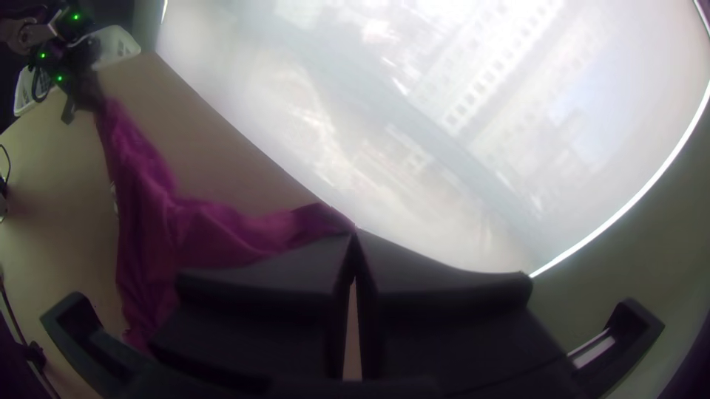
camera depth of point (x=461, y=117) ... 58 cm
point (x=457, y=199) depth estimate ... 68 cm
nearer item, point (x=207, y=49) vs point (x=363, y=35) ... point (x=363, y=35)
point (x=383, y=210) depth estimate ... 80 cm
